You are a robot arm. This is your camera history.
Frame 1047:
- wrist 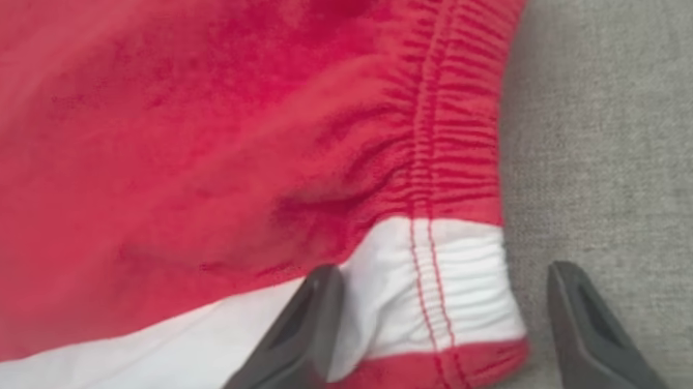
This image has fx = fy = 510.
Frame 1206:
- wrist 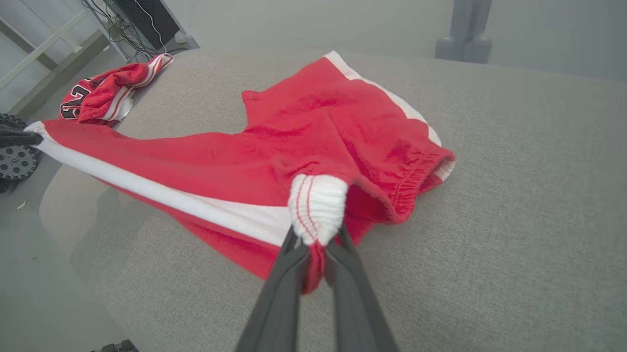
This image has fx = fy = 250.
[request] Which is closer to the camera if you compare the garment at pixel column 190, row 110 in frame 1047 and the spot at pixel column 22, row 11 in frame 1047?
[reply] the garment at pixel column 190, row 110 in frame 1047
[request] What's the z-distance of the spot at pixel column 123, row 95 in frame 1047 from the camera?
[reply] 0.132 m
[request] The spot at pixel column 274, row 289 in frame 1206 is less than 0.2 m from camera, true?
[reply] yes
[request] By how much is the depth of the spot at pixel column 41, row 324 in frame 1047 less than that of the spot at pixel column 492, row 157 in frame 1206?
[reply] 0.090 m
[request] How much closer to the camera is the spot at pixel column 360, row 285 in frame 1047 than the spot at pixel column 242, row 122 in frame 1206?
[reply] 0.249 m
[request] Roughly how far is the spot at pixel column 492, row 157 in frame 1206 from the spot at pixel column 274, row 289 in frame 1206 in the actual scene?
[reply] 0.256 m
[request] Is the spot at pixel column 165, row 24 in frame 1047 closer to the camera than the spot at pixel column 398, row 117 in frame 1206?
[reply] yes
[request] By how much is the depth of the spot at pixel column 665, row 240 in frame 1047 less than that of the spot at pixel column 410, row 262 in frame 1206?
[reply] 0.111 m
